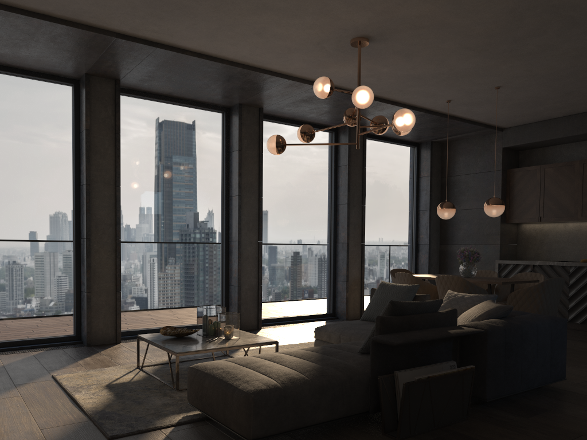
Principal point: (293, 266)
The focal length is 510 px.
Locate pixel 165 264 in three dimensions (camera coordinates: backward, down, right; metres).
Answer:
(-6.44, -0.02, -1.63)

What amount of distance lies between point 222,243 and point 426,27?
3716 millimetres

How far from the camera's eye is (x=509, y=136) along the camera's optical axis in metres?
8.00

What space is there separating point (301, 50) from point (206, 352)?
120 inches

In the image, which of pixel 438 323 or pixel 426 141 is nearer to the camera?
pixel 438 323

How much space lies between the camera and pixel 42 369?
460cm

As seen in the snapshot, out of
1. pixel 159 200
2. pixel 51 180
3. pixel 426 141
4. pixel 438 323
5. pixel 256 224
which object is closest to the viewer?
pixel 438 323

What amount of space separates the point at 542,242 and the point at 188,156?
18.5ft

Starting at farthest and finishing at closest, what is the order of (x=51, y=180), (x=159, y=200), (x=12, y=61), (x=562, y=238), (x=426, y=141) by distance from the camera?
(x=426, y=141) → (x=562, y=238) → (x=159, y=200) → (x=51, y=180) → (x=12, y=61)

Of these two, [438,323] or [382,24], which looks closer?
[438,323]

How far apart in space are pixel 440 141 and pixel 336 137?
2.14m

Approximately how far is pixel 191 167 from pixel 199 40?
207 centimetres

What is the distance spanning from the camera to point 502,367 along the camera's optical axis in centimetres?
359

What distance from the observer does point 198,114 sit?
663 cm

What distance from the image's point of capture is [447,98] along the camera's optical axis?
6.48 meters

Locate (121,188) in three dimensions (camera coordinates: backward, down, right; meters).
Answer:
(-6.09, -0.93, -2.07)

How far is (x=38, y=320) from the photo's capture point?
5620 mm

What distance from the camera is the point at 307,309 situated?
7785 mm

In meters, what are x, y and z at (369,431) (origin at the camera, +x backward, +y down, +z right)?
(-3.11, 1.02, 0.47)

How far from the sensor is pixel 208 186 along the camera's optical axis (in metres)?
6.75

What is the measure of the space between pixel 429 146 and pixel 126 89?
5.21 m

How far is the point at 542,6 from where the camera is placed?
4.01m

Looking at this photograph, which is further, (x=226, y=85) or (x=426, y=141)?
(x=426, y=141)
